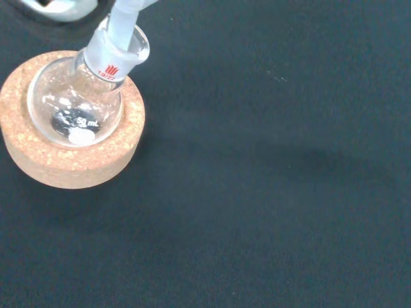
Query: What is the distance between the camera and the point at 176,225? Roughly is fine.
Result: 10 in
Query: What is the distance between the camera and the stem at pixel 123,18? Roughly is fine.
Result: 6 in
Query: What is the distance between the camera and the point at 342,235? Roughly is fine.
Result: 11 in
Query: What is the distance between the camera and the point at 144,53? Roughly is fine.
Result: 7 in
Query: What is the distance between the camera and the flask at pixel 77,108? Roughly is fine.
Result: 8 in
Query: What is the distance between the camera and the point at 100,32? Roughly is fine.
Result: 7 in
